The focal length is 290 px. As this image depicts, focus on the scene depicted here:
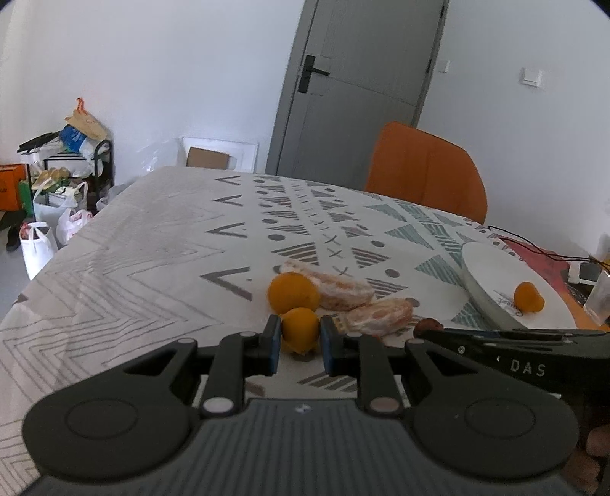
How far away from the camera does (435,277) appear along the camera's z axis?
0.314 metres

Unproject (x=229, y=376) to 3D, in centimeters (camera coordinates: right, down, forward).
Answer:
(-2.1, 3.4, 7.2)

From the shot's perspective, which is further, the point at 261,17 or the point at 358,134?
the point at 358,134

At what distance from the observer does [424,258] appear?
0.344 m

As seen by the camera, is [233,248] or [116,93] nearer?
[233,248]

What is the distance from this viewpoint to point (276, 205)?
381 mm

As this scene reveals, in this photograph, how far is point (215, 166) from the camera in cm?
152.7

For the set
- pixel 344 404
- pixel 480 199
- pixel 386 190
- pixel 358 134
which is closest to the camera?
pixel 344 404

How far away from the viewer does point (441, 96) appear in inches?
52.69

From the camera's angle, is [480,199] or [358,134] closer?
[480,199]

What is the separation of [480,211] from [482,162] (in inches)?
18.73

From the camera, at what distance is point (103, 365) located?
0.133 meters

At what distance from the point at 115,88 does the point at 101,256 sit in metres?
1.649

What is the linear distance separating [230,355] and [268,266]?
0.174m

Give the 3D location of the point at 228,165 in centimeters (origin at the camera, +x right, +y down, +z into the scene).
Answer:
(-43.4, -52.4, 156.2)

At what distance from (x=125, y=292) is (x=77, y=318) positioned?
46mm

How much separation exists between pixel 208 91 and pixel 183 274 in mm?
1504

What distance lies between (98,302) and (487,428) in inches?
9.08

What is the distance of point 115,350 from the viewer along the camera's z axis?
5.71 inches

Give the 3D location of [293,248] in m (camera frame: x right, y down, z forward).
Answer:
(-0.010, -0.007, 0.288)

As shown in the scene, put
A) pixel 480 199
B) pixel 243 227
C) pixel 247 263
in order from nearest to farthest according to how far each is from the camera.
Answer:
pixel 247 263
pixel 243 227
pixel 480 199

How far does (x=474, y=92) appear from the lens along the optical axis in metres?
1.067

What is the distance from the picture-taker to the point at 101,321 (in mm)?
159
